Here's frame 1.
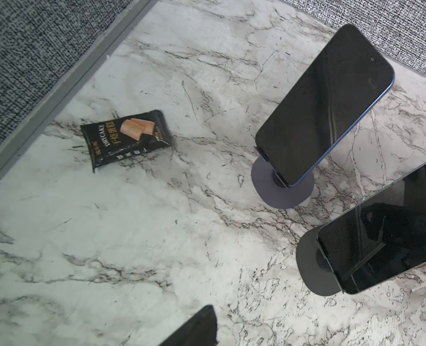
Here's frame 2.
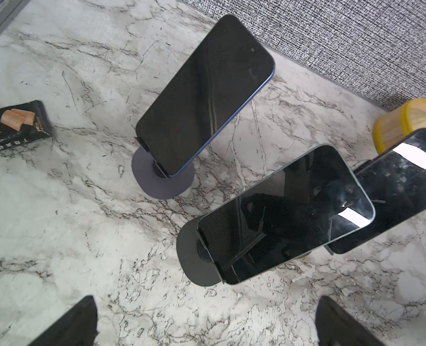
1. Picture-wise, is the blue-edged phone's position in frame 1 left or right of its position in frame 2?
right
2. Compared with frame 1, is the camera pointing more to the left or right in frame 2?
right
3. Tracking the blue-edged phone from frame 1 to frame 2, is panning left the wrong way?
no
